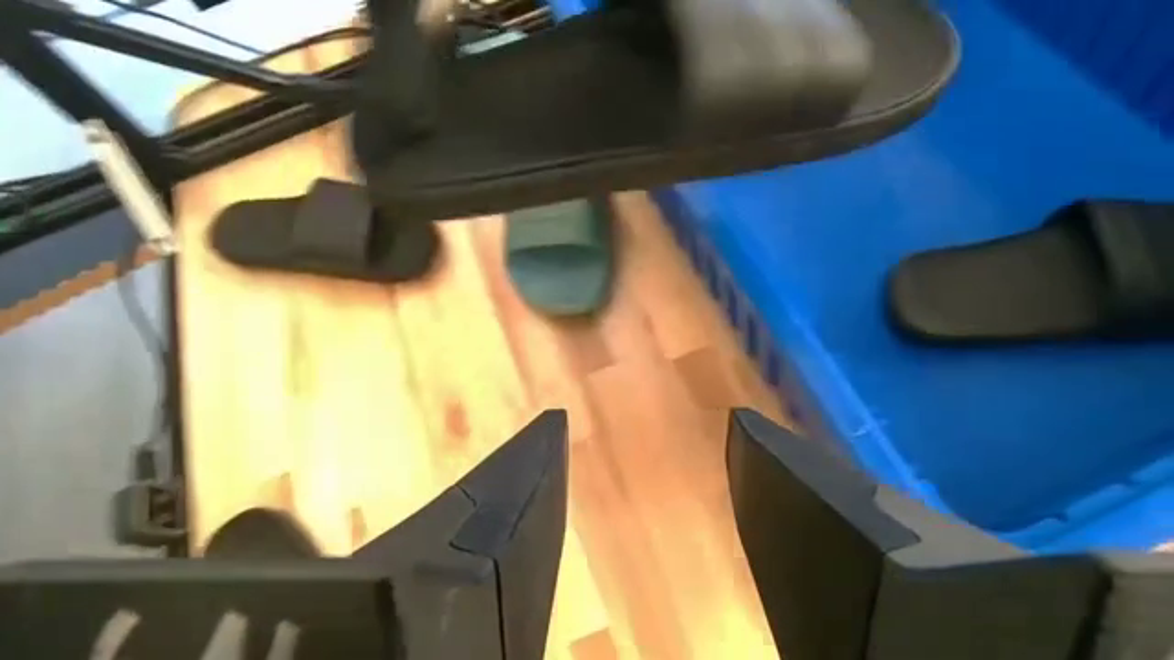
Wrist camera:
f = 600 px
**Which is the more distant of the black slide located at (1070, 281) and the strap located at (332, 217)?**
the strap

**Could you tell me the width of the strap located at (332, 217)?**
0.079 meters

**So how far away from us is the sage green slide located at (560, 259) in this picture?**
0.554 meters

